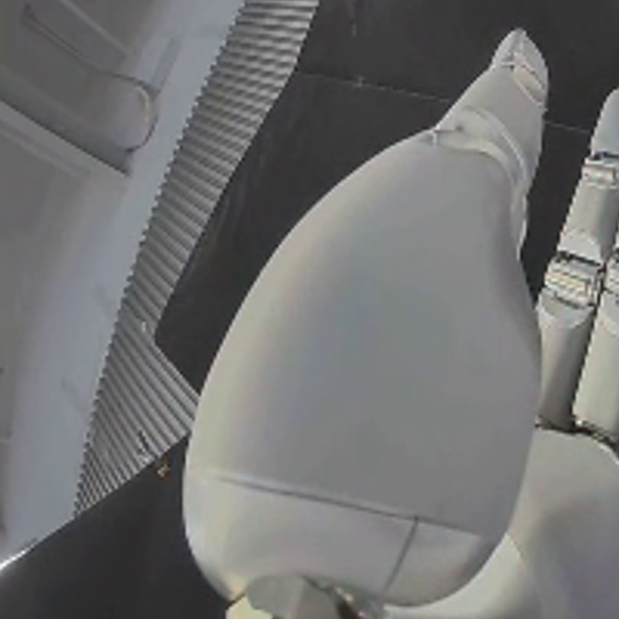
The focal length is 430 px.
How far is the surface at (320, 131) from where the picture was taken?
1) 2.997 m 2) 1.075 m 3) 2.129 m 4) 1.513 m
2
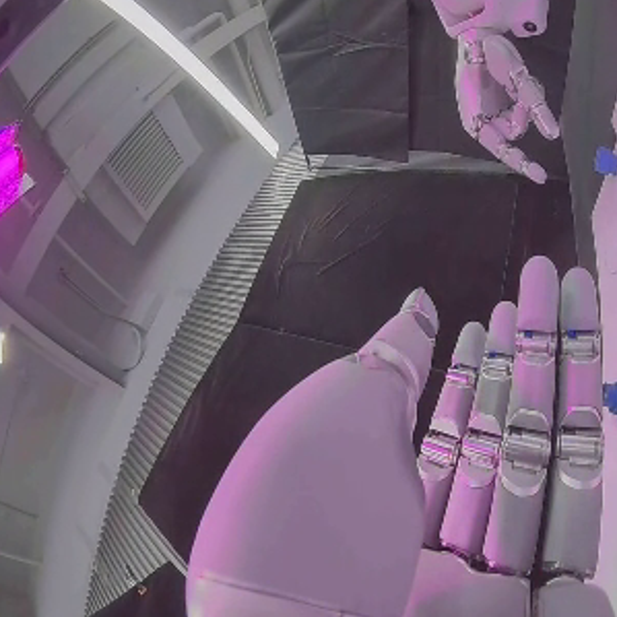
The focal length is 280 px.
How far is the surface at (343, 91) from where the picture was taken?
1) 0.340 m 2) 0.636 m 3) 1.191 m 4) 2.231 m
3
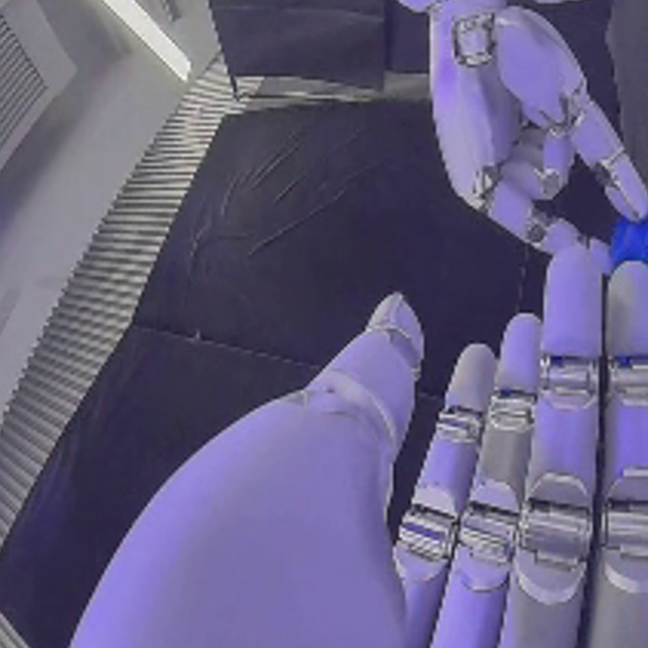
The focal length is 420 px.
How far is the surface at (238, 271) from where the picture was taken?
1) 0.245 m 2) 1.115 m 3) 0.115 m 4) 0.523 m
2
